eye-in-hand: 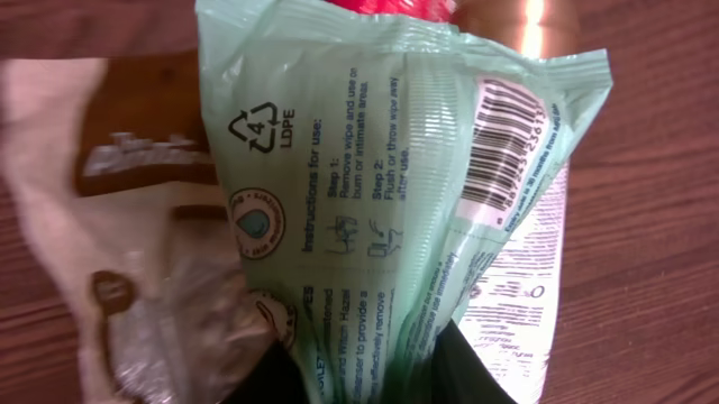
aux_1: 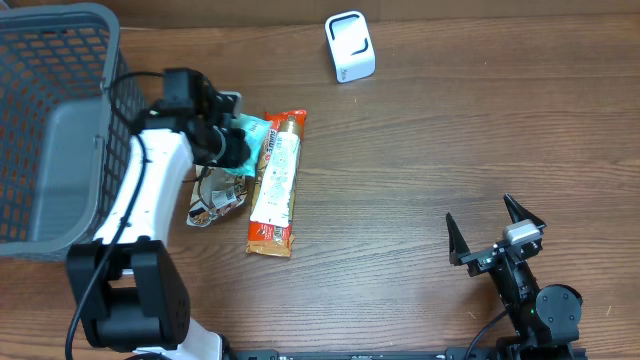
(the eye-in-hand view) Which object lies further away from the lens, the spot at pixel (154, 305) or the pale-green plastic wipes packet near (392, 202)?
The spot at pixel (154, 305)

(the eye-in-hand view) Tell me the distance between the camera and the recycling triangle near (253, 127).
80 mm

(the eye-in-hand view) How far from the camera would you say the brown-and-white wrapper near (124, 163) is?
170 mm

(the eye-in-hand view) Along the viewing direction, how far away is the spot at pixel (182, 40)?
171 mm

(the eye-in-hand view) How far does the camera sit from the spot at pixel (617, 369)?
239 mm

